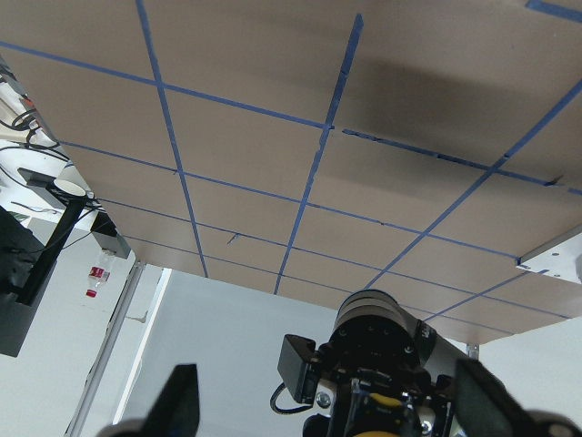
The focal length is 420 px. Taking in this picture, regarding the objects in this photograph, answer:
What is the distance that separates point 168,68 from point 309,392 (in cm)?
45.2

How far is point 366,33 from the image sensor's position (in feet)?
1.43

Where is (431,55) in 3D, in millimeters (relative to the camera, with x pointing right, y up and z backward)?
(143, 169, -444)

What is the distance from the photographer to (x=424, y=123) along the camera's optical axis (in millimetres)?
539

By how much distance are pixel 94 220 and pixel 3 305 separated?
0.34 meters

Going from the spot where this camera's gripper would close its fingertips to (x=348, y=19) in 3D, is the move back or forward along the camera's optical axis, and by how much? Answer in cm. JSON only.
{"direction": "forward", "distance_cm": 26.7}

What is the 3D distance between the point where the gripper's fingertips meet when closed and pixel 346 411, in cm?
8.0

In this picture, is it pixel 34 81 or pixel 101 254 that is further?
pixel 101 254

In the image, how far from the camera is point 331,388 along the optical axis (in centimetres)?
24.4

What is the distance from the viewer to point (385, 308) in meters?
0.43

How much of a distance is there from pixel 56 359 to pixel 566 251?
254.8 cm

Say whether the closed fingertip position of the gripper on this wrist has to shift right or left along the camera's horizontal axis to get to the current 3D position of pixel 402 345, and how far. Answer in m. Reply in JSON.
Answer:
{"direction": "right", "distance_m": 0.072}

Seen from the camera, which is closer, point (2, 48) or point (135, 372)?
point (2, 48)

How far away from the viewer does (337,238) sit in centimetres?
92.0

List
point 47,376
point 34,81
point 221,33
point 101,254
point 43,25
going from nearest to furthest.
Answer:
point 221,33, point 43,25, point 34,81, point 101,254, point 47,376

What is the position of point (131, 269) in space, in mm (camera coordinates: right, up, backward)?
(-561, -184, -1430)

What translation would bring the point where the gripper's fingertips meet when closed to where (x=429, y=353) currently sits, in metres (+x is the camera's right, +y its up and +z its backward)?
(0.132, -0.088, -0.290)

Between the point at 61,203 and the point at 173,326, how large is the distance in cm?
138.7

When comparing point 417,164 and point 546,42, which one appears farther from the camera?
point 417,164

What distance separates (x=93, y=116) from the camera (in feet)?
2.26

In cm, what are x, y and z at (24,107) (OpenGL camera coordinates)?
(-53.7, 21.2, -82.5)

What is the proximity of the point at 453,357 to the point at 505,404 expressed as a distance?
377 millimetres

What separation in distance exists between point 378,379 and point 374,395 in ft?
0.10

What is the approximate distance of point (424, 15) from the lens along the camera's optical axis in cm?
40.5

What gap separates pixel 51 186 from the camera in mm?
1165

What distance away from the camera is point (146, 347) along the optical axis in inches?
95.58

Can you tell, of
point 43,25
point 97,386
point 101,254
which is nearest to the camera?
point 43,25
